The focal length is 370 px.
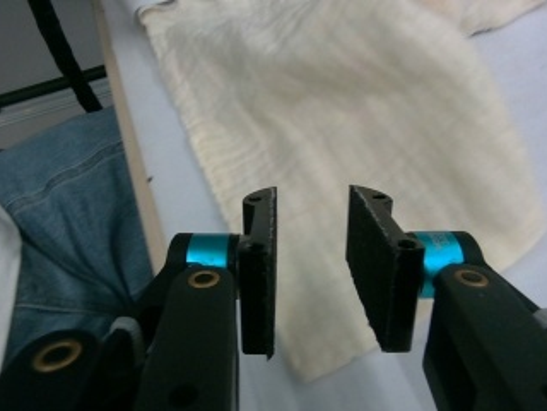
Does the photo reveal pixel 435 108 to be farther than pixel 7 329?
No

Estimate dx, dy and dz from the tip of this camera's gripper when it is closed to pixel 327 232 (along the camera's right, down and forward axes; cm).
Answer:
(1.4, 0.5, 4.7)

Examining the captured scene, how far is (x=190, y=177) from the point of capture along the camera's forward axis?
0.614ft

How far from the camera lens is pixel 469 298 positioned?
0.062m

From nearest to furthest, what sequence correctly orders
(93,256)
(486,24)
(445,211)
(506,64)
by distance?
(445,211), (506,64), (486,24), (93,256)

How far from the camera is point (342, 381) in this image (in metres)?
0.126

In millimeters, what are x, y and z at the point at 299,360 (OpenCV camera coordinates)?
(9, 55, 132)

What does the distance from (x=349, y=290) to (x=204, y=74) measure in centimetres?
16.4

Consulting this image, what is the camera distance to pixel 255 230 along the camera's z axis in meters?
0.082

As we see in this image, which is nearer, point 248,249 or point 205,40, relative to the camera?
point 248,249

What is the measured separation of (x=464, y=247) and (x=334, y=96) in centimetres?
14.6

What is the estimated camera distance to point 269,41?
0.244 metres

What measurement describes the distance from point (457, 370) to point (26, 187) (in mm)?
339

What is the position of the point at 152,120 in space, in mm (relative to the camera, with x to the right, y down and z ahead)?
(-70, -49, 215)

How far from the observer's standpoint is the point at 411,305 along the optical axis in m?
0.074

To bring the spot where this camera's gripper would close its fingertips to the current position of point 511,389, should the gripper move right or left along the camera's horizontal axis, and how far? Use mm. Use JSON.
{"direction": "right", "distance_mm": 20}

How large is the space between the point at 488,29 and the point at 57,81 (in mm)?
1481

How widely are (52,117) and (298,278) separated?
1384 mm

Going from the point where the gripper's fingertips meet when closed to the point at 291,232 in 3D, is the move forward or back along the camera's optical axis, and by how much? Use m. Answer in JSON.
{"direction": "forward", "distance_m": 0.049}

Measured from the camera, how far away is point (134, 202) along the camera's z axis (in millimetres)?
313

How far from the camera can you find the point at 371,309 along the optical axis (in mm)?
85

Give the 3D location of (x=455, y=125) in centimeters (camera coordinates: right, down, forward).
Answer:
(9.1, -4.0, 18.4)

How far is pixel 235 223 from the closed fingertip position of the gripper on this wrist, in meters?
0.061

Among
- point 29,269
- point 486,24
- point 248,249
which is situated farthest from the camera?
point 29,269

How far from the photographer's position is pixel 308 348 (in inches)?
5.25

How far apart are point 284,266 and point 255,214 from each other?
0.068 metres

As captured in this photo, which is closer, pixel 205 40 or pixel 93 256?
pixel 205 40
